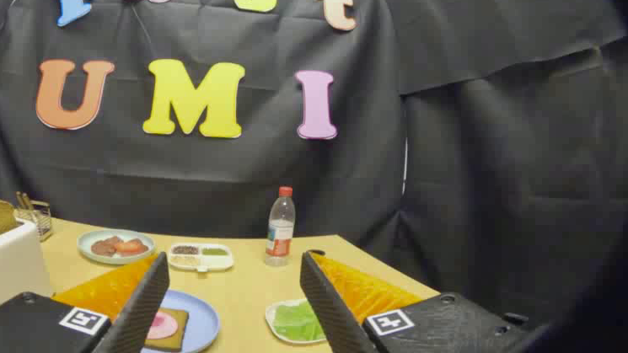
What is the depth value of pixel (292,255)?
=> 29.3 inches
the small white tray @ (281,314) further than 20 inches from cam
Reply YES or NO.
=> NO
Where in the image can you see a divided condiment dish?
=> (201,257)
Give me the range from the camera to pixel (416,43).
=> 39.0 inches
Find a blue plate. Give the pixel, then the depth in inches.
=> (196,328), 12.8 inches
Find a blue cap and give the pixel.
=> no blue cap in this image
